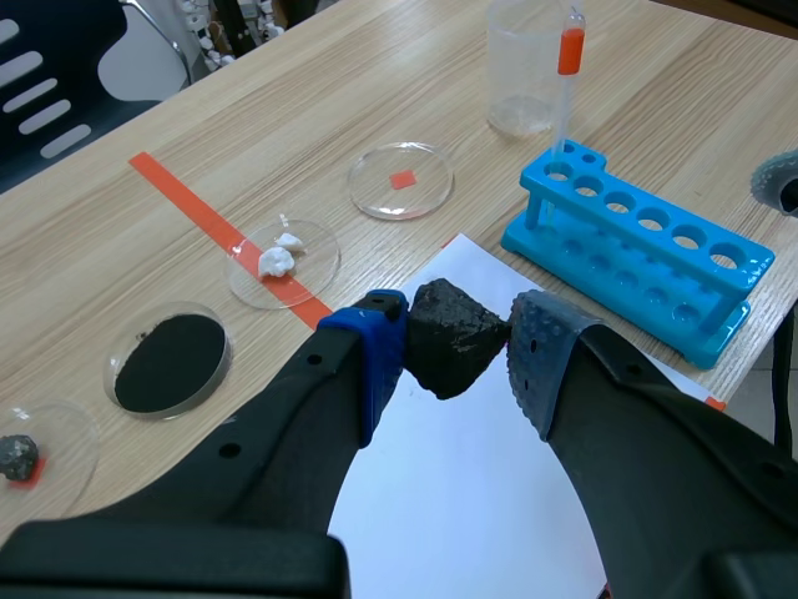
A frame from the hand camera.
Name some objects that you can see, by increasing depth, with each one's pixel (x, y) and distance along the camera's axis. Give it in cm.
1. orange tape strip: [572, 40]; 25.7 cm
2. dropper with orange bulb: [571, 41]; 25.8 cm
3. white paper sheet: [461, 497]; 27.8 cm
4. orange tape strip: [38, 472]; 30.7 cm
5. petri dish: [64, 434]; 32.1 cm
6. blue test tube rack: [686, 280]; 32.8 cm
7. black powder: [175, 360]; 34.1 cm
8. petri dish: [170, 358]; 34.3 cm
9. clear plastic cup: [524, 35]; 36.8 cm
10. white chunk: [276, 261]; 37.2 cm
11. orange tape strip: [287, 290]; 37.2 cm
12. petri dish: [316, 267]; 38.3 cm
13. white chunk: [287, 241]; 38.5 cm
14. petri dish: [398, 180]; 42.9 cm
15. black chair: [51, 53]; 88.4 cm

